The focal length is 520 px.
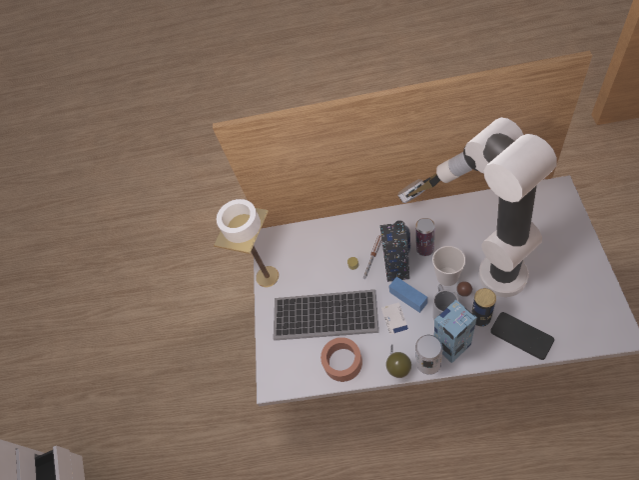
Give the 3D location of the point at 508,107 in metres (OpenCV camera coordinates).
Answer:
(0.545, -0.381, 1.503)

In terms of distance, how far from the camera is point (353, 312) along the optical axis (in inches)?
58.54

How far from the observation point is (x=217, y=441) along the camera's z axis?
79.53 inches

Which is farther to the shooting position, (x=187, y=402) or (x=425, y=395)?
(x=187, y=402)

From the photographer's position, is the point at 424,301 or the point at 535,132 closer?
the point at 424,301

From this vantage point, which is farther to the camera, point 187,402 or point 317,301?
point 187,402

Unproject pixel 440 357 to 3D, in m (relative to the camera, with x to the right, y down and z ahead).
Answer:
(0.301, 0.292, 1.297)

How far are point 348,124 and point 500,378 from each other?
1.14 meters

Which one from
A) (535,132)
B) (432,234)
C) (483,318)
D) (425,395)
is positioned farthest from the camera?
(425,395)

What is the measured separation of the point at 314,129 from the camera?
1508 millimetres

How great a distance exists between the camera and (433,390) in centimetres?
198.2

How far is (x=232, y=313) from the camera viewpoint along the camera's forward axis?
2.30m

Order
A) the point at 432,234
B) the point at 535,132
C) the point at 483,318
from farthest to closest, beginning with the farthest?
the point at 535,132 → the point at 432,234 → the point at 483,318

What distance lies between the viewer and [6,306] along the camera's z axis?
253.3 cm

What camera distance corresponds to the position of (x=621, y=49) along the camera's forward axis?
2.17 m

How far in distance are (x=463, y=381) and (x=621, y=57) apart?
4.898ft

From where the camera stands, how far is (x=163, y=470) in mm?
1997

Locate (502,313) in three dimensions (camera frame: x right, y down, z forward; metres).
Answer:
(0.498, 0.199, 1.417)

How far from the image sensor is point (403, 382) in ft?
4.51

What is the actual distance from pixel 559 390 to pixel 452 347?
0.88m

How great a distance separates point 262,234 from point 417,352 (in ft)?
2.19

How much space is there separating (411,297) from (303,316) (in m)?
0.32

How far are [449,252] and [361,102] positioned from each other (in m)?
0.48
